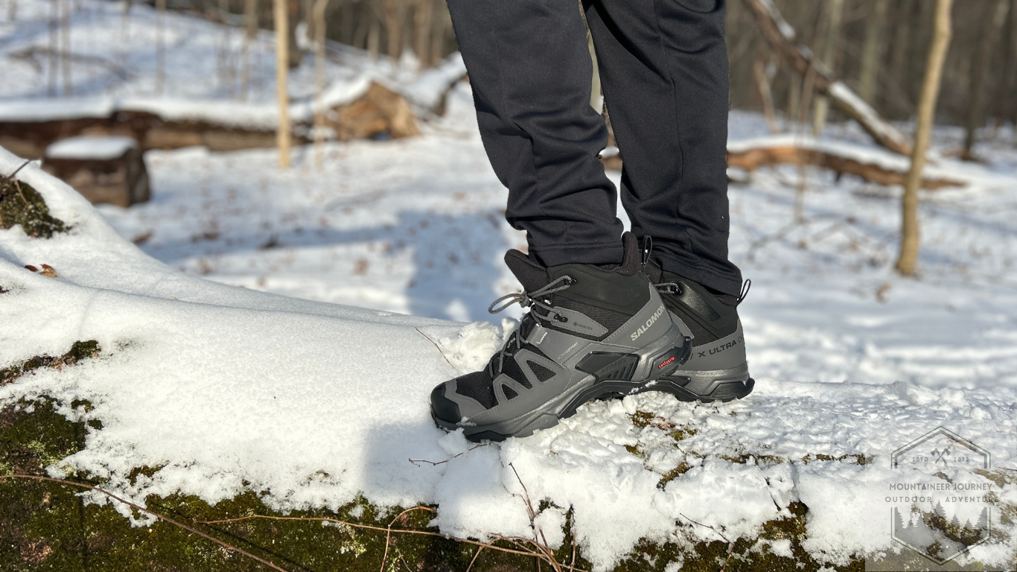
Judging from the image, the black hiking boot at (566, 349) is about 28.2 cm long.
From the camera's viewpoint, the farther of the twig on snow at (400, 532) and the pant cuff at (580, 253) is the pant cuff.
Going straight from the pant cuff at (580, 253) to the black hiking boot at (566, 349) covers 10.7 cm.
